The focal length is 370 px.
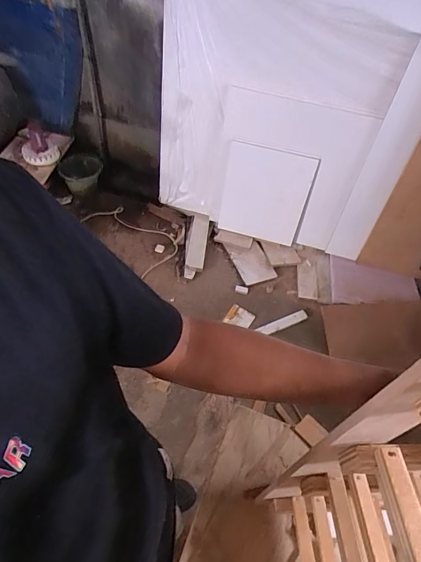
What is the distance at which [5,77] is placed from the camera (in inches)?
78.27

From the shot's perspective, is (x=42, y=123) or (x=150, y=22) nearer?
(x=150, y=22)

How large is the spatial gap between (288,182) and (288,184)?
0.010m

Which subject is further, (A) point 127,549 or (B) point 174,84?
(B) point 174,84

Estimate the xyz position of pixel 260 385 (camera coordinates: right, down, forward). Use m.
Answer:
(0.058, 0.121, 0.429)

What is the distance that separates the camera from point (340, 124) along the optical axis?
5.517ft

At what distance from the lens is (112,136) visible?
2204 mm

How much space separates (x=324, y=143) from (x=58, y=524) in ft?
6.041

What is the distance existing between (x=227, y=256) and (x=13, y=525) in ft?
5.766

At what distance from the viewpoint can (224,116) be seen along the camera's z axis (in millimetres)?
1706

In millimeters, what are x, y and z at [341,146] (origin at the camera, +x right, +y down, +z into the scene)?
(633, -646, 1781)

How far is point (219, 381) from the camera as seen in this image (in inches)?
17.06

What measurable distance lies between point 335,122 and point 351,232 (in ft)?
2.091

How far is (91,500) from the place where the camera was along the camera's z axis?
1.173 ft

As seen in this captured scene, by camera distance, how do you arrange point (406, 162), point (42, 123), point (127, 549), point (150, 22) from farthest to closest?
point (42, 123)
point (406, 162)
point (150, 22)
point (127, 549)

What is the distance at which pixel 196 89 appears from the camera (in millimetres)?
1681

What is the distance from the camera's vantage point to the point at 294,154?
171.7cm

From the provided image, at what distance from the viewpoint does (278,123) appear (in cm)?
176.6

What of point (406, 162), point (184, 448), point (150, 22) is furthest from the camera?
point (406, 162)

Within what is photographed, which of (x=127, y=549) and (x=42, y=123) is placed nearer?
(x=127, y=549)

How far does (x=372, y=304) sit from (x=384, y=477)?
1521mm

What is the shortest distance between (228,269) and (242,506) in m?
1.367

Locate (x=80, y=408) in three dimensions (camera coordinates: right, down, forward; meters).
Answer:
(-0.113, 0.111, 0.322)
